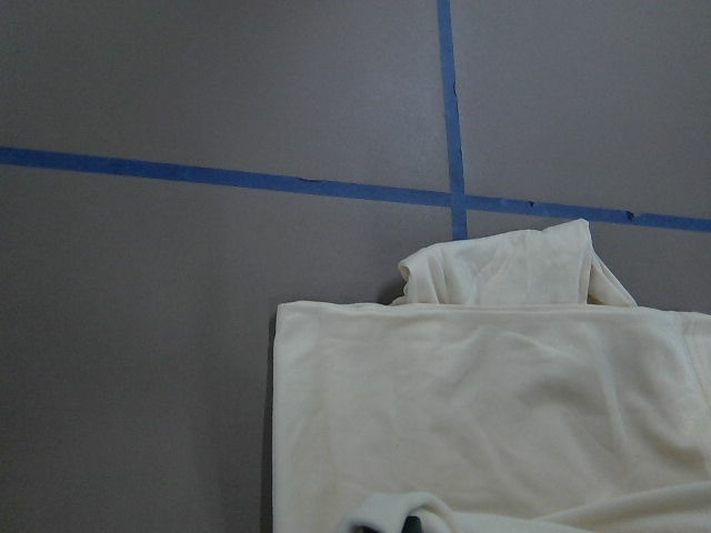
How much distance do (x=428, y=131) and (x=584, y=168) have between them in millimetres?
115

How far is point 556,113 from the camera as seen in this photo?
36.7 cm

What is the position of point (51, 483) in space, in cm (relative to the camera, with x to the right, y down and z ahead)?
(-14.1, 9.9, 23.8)

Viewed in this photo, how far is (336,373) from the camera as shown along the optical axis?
273mm

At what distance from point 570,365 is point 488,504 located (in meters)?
0.10

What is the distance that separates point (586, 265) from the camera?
1.071 ft

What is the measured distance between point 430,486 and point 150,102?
265 millimetres

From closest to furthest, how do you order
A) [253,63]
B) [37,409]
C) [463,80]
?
[37,409] → [253,63] → [463,80]

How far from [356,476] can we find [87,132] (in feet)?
0.78

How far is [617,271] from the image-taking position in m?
0.34

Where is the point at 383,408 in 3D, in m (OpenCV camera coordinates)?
(0.015, 0.073, 0.272)

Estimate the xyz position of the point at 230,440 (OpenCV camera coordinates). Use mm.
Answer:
(-63, 86, 260)

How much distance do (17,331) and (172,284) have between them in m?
0.07

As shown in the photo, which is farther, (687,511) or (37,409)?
(687,511)

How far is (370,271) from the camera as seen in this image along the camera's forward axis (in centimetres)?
30.3

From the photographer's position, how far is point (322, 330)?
277 millimetres

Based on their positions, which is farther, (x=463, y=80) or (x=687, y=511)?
(x=463, y=80)

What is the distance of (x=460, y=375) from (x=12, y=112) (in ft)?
0.94

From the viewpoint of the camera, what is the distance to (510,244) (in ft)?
1.04

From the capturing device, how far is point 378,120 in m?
0.33

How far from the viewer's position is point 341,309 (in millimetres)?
281

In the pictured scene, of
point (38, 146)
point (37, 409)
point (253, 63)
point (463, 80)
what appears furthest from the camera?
point (463, 80)

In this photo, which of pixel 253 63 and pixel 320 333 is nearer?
pixel 320 333
